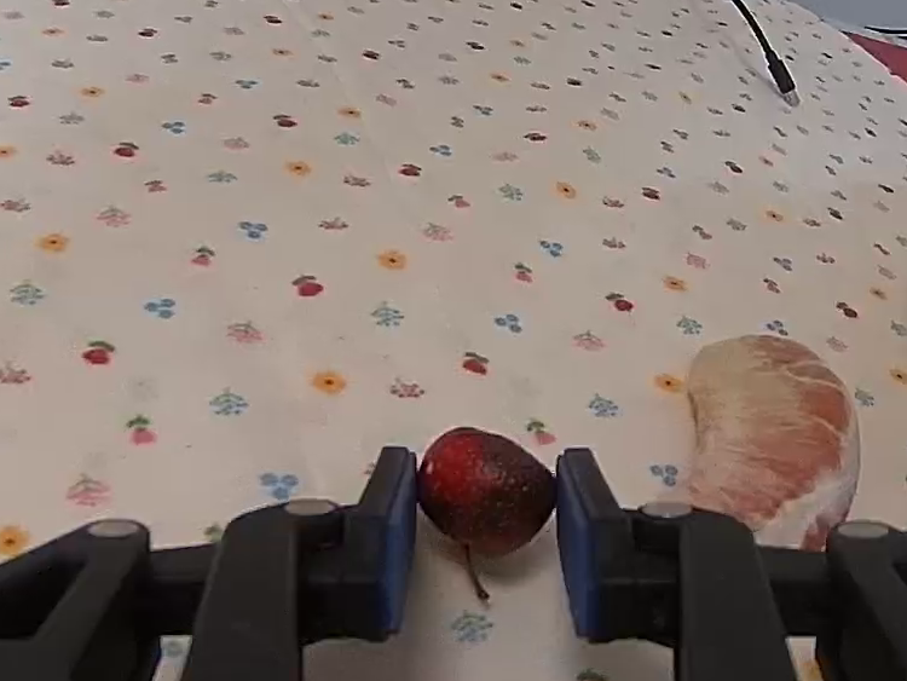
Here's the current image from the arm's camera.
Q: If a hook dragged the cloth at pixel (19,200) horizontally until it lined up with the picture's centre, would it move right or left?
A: right
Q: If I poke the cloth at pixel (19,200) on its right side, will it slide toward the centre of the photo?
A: no
